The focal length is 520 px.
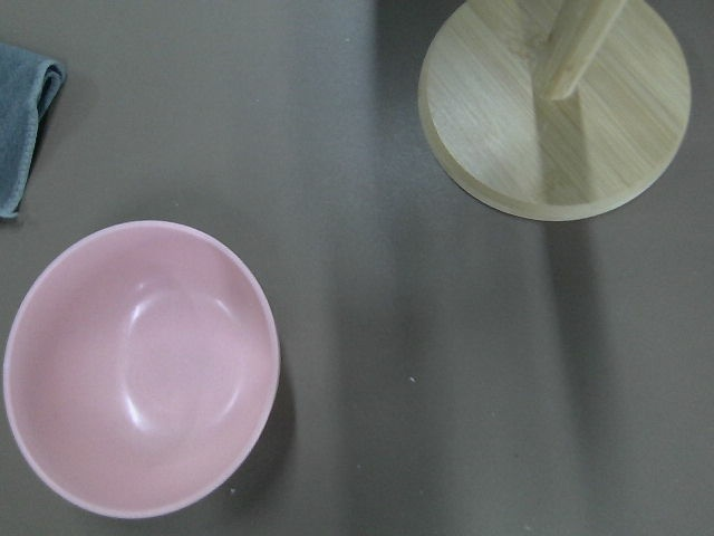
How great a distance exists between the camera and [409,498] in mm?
270

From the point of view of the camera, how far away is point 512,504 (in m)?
0.264

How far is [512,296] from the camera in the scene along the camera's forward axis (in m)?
0.283

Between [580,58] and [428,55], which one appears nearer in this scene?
[580,58]

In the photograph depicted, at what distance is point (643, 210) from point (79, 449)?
1.061ft

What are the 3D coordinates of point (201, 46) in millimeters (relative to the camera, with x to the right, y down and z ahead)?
(-101, -142, 332)

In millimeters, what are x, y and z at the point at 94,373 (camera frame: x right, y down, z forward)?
(-146, 59, 285)

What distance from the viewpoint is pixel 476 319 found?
0.283 meters

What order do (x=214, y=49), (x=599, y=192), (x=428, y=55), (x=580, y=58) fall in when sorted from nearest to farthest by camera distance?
(x=580, y=58), (x=599, y=192), (x=428, y=55), (x=214, y=49)

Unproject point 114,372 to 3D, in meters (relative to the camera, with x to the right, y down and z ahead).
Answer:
(-0.137, 0.060, 0.289)

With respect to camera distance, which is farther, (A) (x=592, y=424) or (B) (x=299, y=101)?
(B) (x=299, y=101)

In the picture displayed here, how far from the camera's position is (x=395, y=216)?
11.73 inches

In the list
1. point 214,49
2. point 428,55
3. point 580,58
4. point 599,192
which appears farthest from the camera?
point 214,49

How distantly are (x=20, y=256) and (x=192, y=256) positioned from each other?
0.133m

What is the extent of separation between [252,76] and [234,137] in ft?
0.137

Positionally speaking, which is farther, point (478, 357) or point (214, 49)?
point (214, 49)

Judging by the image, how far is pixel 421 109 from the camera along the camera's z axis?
12.03 inches

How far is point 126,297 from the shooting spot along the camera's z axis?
0.290 m

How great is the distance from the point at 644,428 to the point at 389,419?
0.428 ft

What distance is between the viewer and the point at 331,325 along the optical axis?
29.1cm

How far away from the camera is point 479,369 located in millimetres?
278

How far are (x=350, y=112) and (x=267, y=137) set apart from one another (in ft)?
0.175

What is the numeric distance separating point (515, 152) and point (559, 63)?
0.162ft
